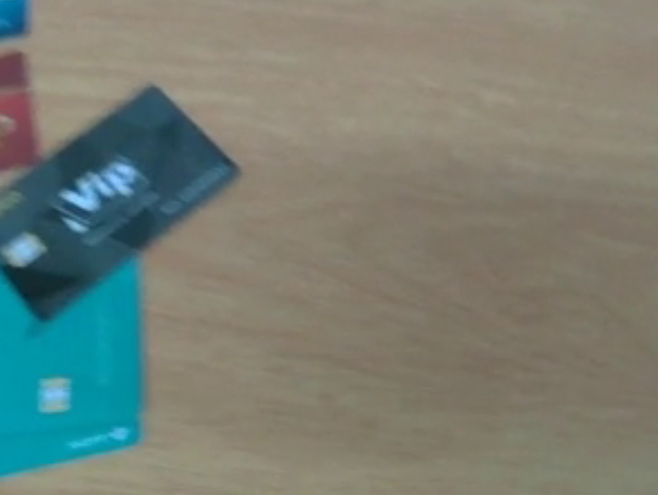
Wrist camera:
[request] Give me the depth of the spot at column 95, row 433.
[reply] About 273 mm.
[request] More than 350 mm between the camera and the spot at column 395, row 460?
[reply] No.
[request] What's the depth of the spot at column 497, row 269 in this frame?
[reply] About 295 mm.
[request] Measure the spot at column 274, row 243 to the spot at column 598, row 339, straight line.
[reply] About 108 mm.
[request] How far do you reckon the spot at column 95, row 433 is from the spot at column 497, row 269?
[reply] About 138 mm.
